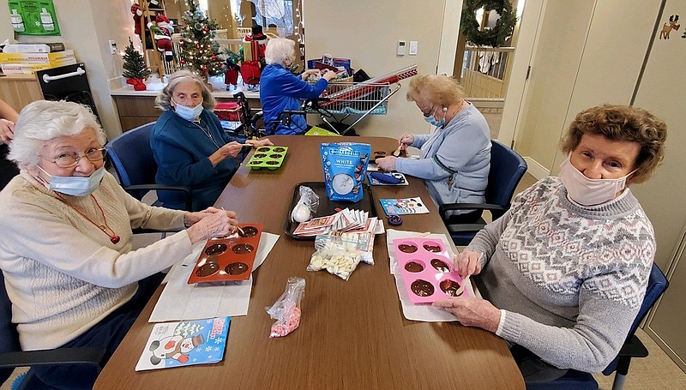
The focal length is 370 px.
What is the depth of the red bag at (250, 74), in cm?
382.8
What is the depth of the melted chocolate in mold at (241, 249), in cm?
115.7
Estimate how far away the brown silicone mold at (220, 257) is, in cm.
111.2
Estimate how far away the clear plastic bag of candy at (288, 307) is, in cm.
94.2
